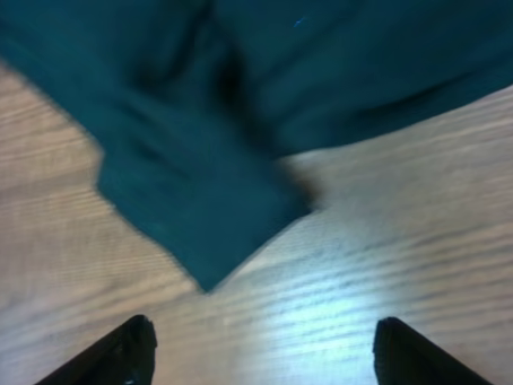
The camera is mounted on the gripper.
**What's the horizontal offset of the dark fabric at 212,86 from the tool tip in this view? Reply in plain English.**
Measured left/right from the fingertips, the dark fabric at 212,86 sits 3.3 cm to the left.

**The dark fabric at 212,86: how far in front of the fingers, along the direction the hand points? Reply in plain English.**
The remaining forward travel before the fingers are even with the dark fabric at 212,86 is 16.7 cm.

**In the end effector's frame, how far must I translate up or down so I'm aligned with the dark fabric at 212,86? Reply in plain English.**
The up/down move of the end effector in its own frame that lines it up with the dark fabric at 212,86 is 4.2 cm up.

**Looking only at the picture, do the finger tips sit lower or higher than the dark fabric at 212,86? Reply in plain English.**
In the picture, the finger tips appear lower than the dark fabric at 212,86.

